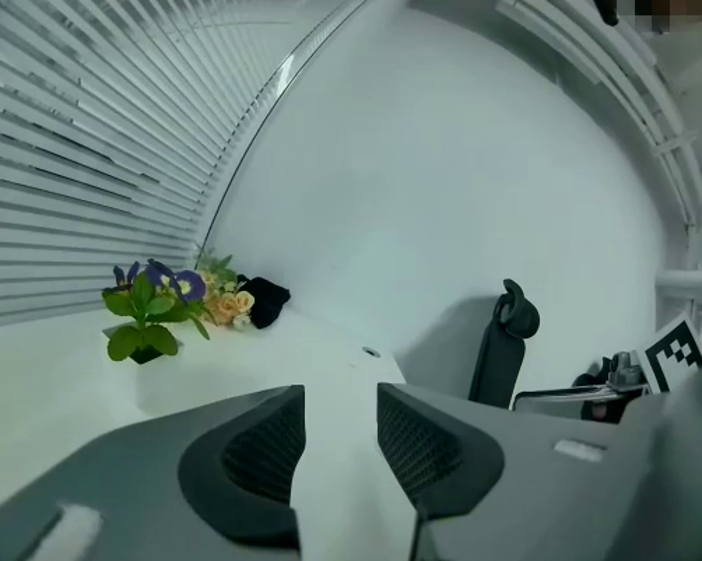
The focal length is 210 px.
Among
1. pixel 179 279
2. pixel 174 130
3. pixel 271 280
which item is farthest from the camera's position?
pixel 271 280

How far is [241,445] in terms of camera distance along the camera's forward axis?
59 mm

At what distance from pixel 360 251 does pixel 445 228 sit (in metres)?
0.34

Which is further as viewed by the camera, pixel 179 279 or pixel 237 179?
pixel 237 179

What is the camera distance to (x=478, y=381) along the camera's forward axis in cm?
48.3

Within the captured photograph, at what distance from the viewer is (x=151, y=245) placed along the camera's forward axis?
0.33m

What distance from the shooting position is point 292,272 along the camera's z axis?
75.5 centimetres

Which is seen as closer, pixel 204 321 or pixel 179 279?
pixel 179 279

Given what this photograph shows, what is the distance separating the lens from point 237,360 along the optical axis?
31.5 centimetres

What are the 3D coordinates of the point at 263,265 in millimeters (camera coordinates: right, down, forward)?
(-327, -58, 752)

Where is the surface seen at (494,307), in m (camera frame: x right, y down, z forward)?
(0.584, 0.108, 0.763)

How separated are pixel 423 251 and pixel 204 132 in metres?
0.74

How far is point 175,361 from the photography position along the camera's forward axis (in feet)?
0.76

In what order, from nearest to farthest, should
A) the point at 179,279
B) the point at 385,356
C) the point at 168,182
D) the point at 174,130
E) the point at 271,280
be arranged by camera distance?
the point at 179,279, the point at 174,130, the point at 168,182, the point at 385,356, the point at 271,280

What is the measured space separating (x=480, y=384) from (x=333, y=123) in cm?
102.6

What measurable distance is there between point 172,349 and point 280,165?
78.6 cm

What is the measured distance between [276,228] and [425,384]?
84.0 cm

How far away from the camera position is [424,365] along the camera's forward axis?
0.77 meters

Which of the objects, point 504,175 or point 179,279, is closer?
point 179,279

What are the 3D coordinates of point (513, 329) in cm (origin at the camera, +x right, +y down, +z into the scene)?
(58.0, 17.4, 63.5)

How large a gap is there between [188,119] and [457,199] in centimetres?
86.2

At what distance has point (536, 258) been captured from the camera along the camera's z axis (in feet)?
2.48

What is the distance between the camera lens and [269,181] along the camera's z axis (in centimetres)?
73.9
